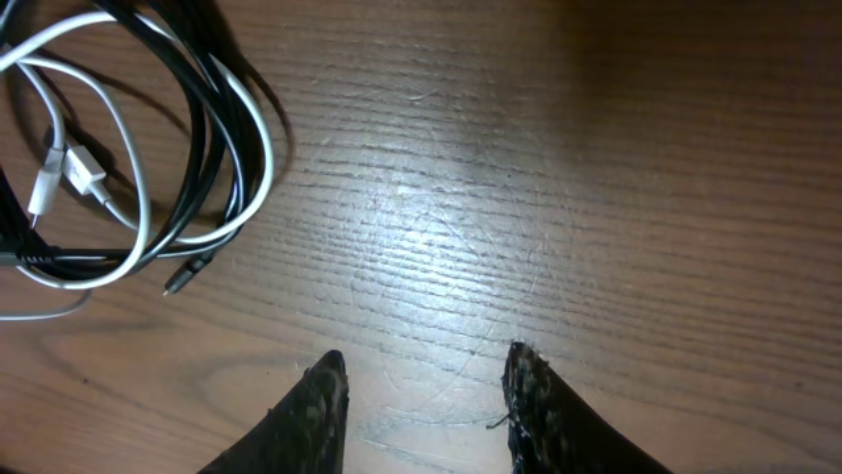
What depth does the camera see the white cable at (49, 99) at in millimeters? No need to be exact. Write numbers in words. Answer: One hundred fifty-four millimetres.
